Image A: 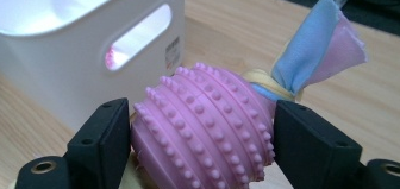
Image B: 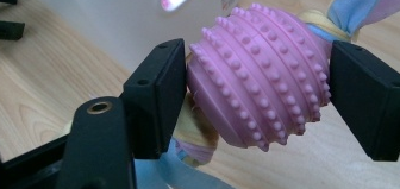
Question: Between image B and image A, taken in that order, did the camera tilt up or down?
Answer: up

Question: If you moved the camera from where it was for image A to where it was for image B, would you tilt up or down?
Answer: down

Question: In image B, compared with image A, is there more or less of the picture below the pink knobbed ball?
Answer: more

